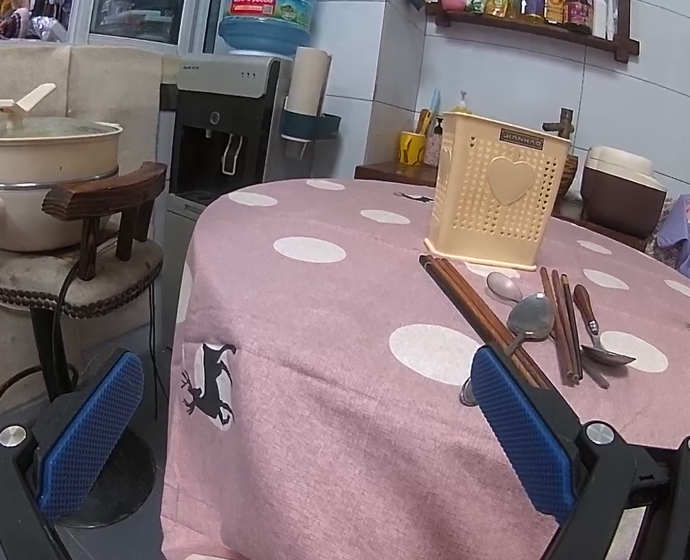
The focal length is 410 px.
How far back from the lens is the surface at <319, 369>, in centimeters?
It's roughly 22.2 centimeters from the lens.
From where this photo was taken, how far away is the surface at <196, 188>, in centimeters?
112.5 centimeters from the camera.
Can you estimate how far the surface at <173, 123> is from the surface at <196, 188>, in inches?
My estimate is 8.2 inches.
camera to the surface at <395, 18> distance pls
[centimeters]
Maybe 102.4 centimeters.
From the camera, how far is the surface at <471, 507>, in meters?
It's roughly 0.163 meters from the lens.
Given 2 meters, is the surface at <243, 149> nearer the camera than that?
Yes
